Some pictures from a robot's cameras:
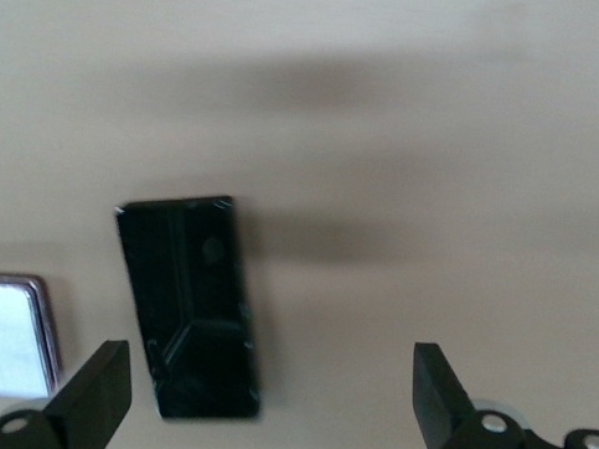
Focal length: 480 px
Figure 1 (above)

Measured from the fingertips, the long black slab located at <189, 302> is 15.0 centimetres away.
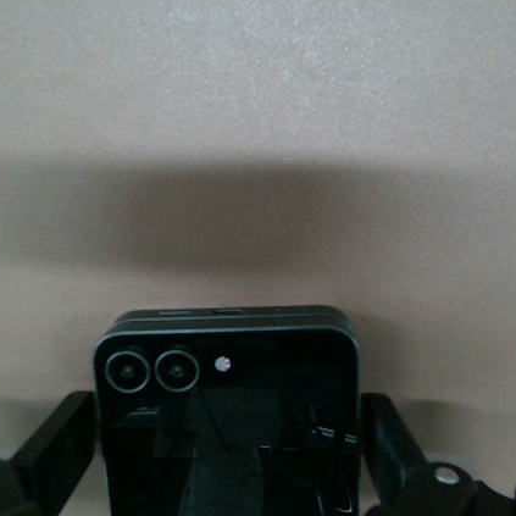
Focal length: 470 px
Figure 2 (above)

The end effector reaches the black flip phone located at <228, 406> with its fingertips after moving 0.2 centimetres to the right, 1.6 centimetres up and 3.3 centimetres back.
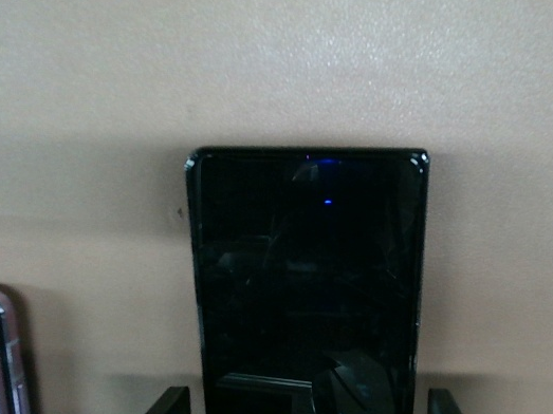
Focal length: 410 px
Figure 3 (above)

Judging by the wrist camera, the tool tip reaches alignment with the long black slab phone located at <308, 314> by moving up.
